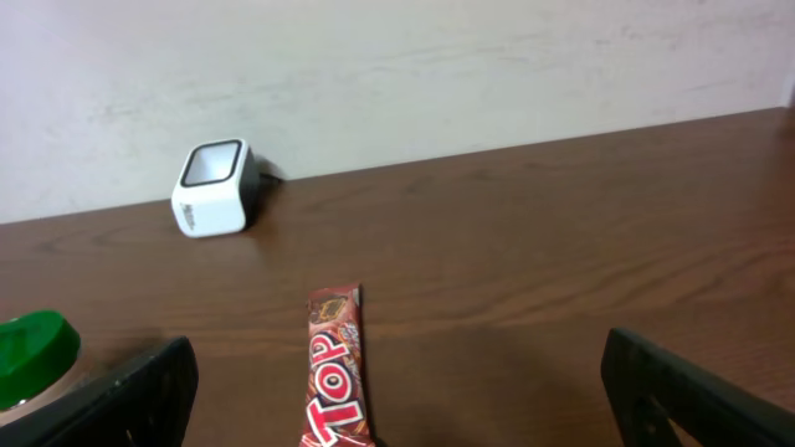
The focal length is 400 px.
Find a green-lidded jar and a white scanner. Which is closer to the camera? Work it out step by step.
Green-lidded jar: pixel (30, 354), depth ~ 24.4 cm
White scanner: pixel (214, 188), depth ~ 48.0 cm
Compare the depths: 24.4 < 48.0
Answer: green-lidded jar
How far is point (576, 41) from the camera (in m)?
0.516
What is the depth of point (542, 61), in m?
0.528
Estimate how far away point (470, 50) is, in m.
0.521
